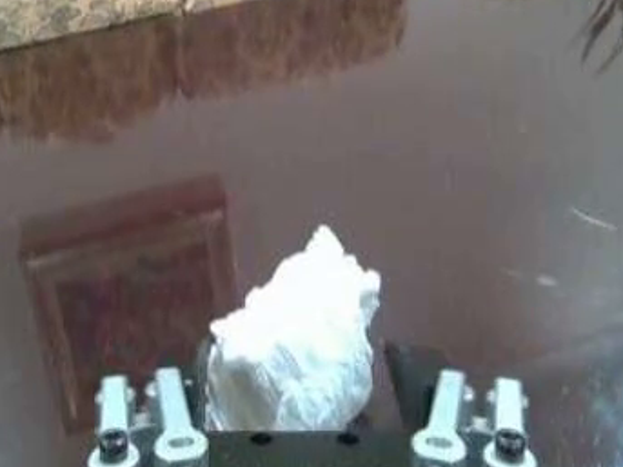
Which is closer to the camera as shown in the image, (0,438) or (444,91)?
(0,438)

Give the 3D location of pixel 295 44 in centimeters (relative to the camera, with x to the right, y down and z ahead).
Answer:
(-1.7, -14.3, 58.7)

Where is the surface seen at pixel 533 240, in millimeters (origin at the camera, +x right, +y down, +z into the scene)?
(102, 2, 285)

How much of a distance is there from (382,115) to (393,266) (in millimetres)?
156

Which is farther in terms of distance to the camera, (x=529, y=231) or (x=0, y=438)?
(x=529, y=231)

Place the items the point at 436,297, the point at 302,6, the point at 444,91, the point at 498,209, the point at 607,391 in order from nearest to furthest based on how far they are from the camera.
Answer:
the point at 607,391 → the point at 436,297 → the point at 498,209 → the point at 444,91 → the point at 302,6

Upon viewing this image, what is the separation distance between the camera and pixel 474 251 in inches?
11.14

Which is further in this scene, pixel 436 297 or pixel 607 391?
pixel 436 297

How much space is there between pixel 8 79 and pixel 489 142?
498 millimetres

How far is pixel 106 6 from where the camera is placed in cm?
106.2

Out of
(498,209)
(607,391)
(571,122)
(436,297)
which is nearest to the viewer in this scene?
(607,391)

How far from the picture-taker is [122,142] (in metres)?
0.432

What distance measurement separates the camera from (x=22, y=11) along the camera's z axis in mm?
1049

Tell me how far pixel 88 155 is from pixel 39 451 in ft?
0.785

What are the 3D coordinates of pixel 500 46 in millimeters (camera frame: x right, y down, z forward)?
(159, -119, 508)

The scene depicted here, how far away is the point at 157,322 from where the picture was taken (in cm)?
26.2

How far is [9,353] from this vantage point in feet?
0.833

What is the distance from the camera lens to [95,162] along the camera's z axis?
40.4cm

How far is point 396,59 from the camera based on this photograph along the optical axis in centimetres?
51.0

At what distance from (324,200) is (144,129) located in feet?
0.599

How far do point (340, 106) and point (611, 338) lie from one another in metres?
0.251

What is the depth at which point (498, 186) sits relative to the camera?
32.6 centimetres

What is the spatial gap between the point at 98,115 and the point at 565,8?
17.48 inches
